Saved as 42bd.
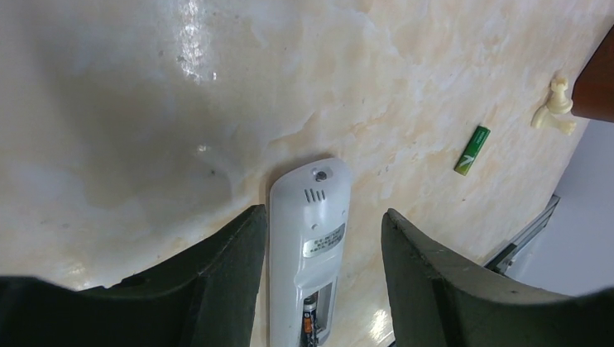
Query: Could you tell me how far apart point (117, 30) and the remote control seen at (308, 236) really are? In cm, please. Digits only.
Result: 11.3
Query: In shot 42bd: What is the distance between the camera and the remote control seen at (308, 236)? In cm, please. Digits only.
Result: 17.1
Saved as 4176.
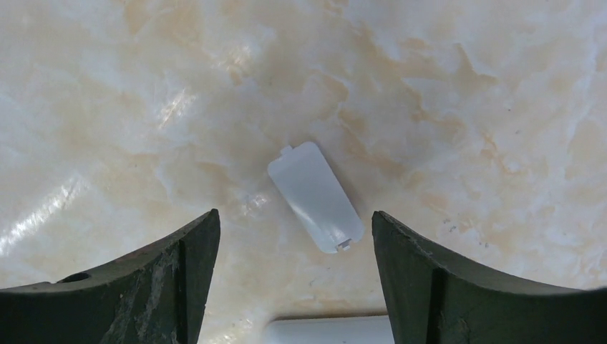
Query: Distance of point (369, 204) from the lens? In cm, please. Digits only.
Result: 16.7
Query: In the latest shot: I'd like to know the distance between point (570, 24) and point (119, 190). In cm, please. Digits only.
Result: 22.3
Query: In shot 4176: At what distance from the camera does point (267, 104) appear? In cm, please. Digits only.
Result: 14.0
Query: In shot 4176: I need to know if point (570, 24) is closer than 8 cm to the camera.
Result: no
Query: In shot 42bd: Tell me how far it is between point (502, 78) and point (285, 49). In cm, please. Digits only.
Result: 22.2
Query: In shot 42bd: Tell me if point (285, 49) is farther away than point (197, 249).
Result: yes
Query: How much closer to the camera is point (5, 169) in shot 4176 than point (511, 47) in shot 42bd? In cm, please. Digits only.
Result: 12.4
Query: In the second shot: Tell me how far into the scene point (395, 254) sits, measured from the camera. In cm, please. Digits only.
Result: 11.3
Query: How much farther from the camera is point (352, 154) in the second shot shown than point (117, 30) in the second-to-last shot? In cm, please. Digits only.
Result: 5.3
